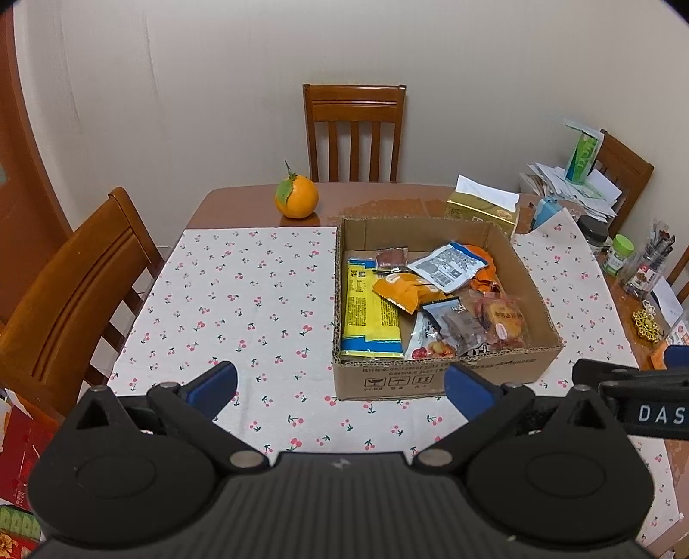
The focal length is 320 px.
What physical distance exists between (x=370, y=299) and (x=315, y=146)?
95.4cm

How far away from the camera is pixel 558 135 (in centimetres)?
110.7

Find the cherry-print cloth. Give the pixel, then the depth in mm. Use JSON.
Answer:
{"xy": [241, 293], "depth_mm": 452}

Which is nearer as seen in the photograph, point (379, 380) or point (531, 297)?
point (379, 380)

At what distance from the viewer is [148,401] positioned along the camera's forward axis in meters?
0.082

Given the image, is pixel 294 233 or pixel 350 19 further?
pixel 350 19

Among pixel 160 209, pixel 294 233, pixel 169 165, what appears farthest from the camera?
pixel 160 209

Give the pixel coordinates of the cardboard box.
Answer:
(439, 381)

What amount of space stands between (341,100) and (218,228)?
793 mm

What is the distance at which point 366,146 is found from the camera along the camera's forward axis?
47.21 inches

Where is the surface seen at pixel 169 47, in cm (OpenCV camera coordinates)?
(-69.4, -98.3, 88.2)

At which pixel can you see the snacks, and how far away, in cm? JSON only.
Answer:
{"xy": [431, 301], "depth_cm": 37.7}

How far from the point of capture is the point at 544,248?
52.5cm

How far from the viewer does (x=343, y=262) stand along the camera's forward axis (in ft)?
1.545

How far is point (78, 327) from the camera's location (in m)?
0.368

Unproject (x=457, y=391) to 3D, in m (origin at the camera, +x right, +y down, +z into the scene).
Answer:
(0.048, 0.042, 0.121)

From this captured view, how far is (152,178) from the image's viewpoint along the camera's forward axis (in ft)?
4.338

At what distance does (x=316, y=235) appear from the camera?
54.7cm

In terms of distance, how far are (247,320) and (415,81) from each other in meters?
1.136

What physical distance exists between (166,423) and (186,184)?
1.557 meters
